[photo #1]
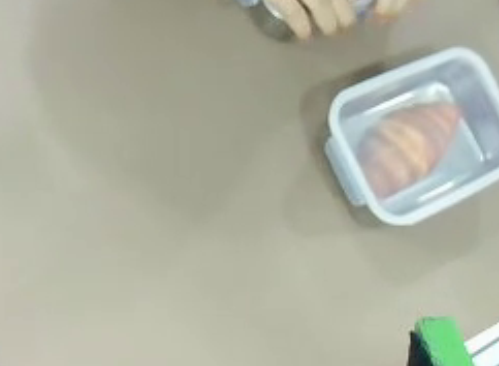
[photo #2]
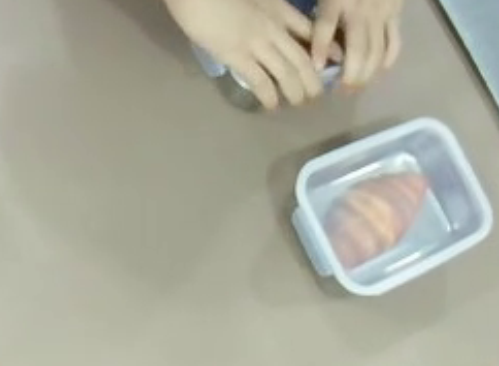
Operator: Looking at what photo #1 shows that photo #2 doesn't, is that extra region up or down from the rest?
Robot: down
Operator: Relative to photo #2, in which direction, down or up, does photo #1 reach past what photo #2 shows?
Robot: down
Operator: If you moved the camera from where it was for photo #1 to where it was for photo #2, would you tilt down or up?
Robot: up
